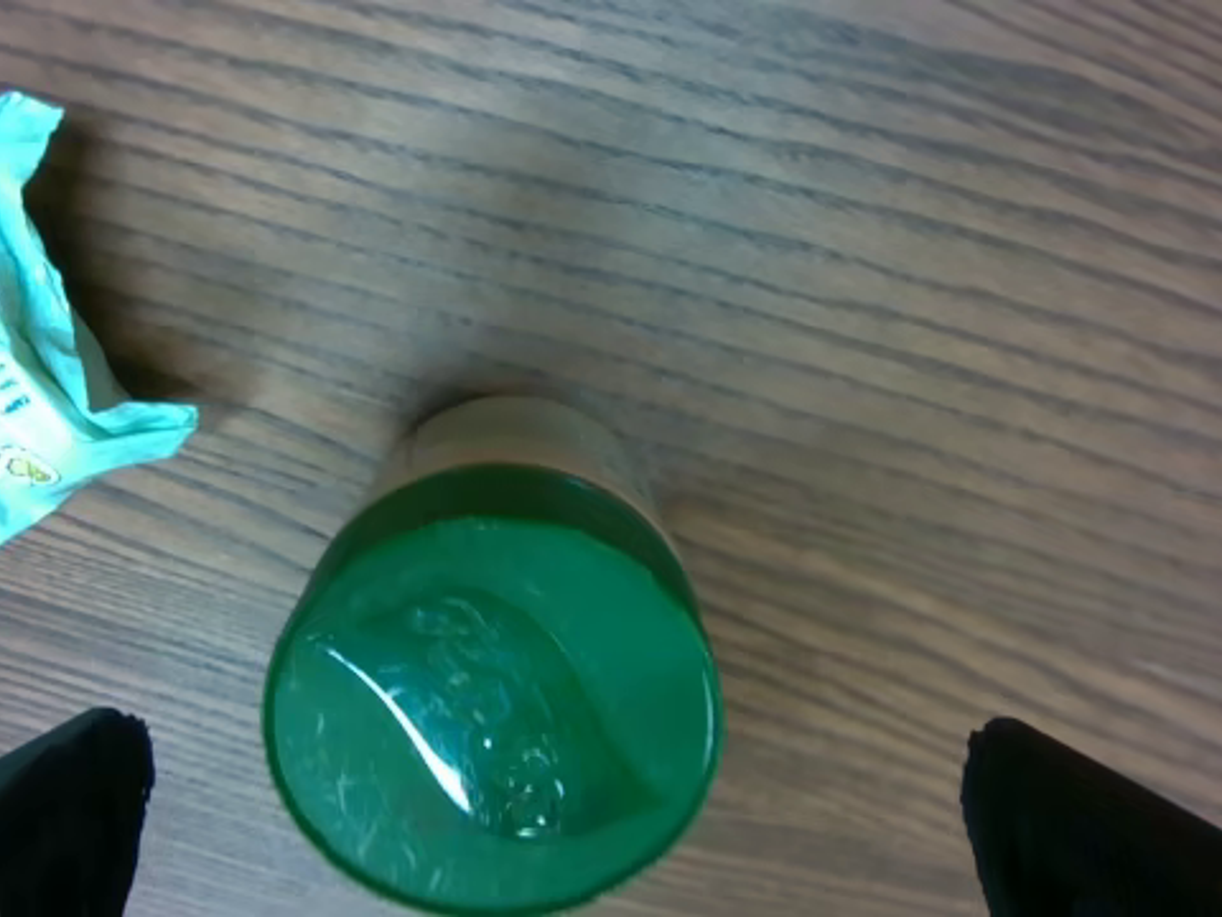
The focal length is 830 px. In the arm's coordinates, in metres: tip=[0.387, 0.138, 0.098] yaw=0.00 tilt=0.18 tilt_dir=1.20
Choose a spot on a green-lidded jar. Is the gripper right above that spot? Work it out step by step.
Green-lidded jar: pixel (492, 696)
Going straight down, the gripper lands at: (564, 678)
Error right in the image: about -0.009 m
Error up in the image: about -0.003 m
Image right, in the arm's axes = (cos(yaw), sin(yaw)) = (cos(0.00), sin(0.00)) = (1.000, 0.000)
Image up, in the arm's axes = (-sin(yaw), cos(yaw)) = (0.000, 1.000)
Move = error right * image right + error up * image up = -0.009 * (1.000, 0.000) + (-0.003) * (0.000, 1.000) = (-0.009, -0.003) m
Goal = tip + move = (0.387, 0.138) + (-0.009, -0.003) = (0.378, 0.135) m
Distance to move = sqrt((-0.009)^2 + (-0.003)^2) = 0.009 m
Lined up (within 0.02 m)? 0.009 < 0.02, so yes
